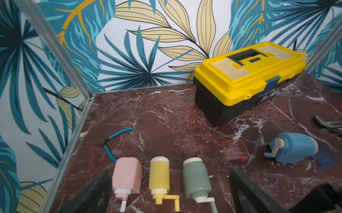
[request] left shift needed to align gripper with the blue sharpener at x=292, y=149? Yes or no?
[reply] No
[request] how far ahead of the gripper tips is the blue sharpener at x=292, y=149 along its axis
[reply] The forward offset of the blue sharpener at x=292, y=149 from the gripper's fingertips along the gripper's pointing direction is 165 mm.
